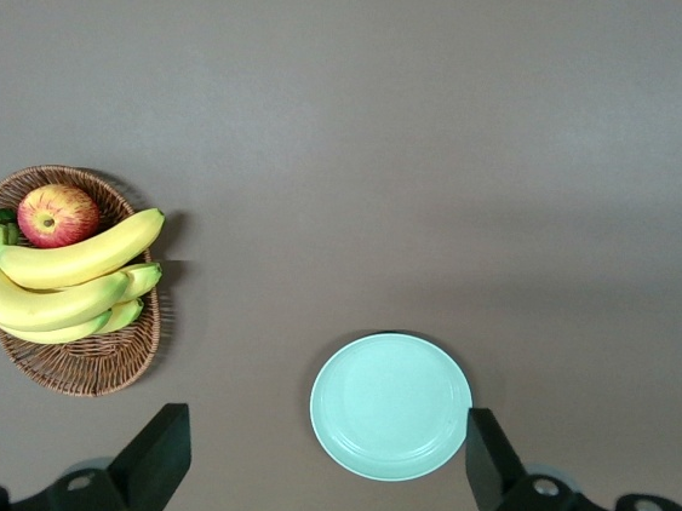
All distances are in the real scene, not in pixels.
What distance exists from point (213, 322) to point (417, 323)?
0.833ft

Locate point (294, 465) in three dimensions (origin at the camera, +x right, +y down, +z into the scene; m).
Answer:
(-0.061, 0.281, 0.626)

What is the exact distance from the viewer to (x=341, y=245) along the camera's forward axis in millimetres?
564

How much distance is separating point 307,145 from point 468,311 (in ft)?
0.909

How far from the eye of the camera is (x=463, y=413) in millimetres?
577

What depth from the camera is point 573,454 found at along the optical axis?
0.598 meters

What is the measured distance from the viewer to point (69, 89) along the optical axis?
547mm

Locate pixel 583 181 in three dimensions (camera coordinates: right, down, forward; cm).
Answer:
(28.1, -8.6, 53.1)

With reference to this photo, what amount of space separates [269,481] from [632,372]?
1.618 feet

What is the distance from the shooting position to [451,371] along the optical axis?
0.572 metres

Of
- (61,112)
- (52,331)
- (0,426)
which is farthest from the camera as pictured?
(0,426)

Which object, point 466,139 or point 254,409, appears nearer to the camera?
point 466,139

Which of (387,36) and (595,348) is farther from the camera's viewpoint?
(595,348)

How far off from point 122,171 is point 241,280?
18.9 cm

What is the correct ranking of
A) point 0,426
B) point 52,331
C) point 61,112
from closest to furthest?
point 52,331, point 61,112, point 0,426

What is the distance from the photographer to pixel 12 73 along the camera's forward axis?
0.547m

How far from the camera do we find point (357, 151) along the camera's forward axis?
542mm

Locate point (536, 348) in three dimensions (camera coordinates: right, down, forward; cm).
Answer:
(24.3, 11.5, 57.3)

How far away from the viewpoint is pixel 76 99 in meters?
0.549

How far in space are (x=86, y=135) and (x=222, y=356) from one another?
31.0 centimetres

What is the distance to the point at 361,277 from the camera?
0.570 meters

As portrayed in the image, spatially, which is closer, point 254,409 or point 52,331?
point 52,331

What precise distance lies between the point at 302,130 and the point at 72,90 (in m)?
0.268
